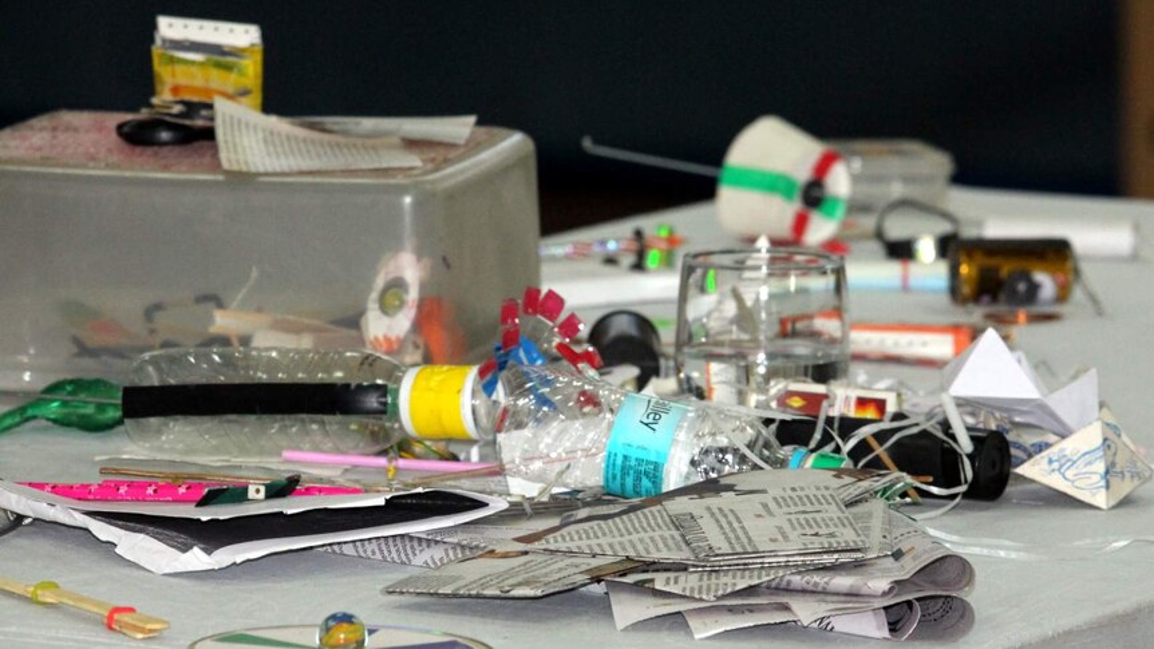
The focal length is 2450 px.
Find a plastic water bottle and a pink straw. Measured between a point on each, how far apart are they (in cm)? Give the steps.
Plastic water bottle: pixel (296, 402), depth ≈ 111.7 cm
Pink straw: pixel (383, 462), depth ≈ 111.0 cm
Gap across the image ≈ 4.9 cm
Depth gap = 111.7 − 111.0 = 0.7 cm
Distance = √(gap across the image² + depth gap²) = √(4.9² + 0.7²) = 4.9 cm
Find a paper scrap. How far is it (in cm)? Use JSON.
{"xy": [296, 145], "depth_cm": 125.8}
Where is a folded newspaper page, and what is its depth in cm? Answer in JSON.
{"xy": [754, 577], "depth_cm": 91.2}
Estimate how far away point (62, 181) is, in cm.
123.2
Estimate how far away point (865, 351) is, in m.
1.336
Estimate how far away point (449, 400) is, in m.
1.094
